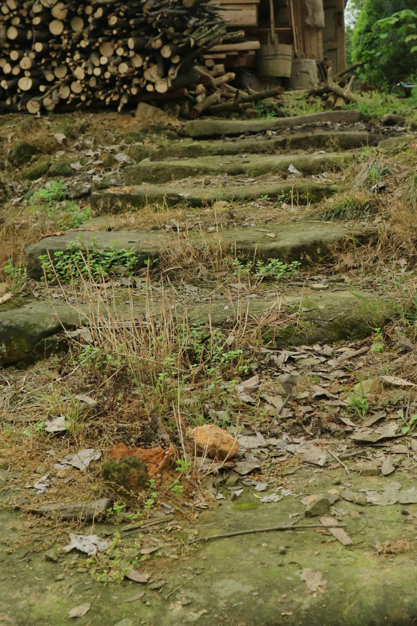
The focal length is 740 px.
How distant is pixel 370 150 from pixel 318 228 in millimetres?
1302

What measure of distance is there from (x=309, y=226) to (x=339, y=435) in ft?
6.18

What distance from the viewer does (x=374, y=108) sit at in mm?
8692

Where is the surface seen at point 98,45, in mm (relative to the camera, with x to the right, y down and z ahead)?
(-1107, -2679, 7187)

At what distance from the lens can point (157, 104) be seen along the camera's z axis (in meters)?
7.45

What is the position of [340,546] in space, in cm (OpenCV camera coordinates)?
(35, 61, 199)

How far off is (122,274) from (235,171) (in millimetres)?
2138

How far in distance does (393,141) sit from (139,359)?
3190mm

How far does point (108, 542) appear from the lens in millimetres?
2103

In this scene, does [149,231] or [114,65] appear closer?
[149,231]

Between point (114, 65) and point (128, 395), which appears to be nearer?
point (128, 395)

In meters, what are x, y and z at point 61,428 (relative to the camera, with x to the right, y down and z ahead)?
(-0.52, 0.40, 2.68)

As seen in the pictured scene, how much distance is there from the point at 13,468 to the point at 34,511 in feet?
1.01

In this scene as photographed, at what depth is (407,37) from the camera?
48.3 feet

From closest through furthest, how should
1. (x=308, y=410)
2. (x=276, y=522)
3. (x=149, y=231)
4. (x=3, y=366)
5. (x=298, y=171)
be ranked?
(x=276, y=522) → (x=308, y=410) → (x=3, y=366) → (x=149, y=231) → (x=298, y=171)

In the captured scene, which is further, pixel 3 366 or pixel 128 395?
pixel 3 366

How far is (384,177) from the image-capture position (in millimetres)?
4505

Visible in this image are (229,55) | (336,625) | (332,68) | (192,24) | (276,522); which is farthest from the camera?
(332,68)

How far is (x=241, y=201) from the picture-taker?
16.1ft

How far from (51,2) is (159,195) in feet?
10.9

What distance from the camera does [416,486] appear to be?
2.22 m

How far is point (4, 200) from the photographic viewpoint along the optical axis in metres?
6.32

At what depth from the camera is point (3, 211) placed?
6065mm
